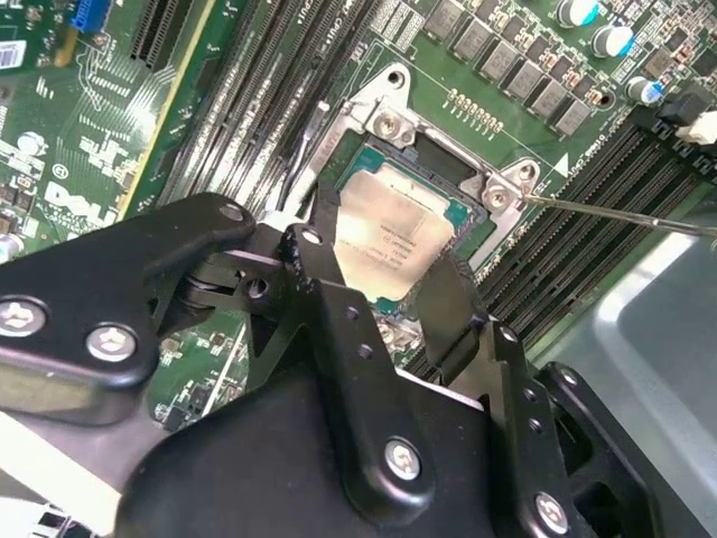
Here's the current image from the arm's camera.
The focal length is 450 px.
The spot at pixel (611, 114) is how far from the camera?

6in.

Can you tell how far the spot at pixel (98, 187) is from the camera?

6in or so.

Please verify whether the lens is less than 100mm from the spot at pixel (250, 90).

Nope

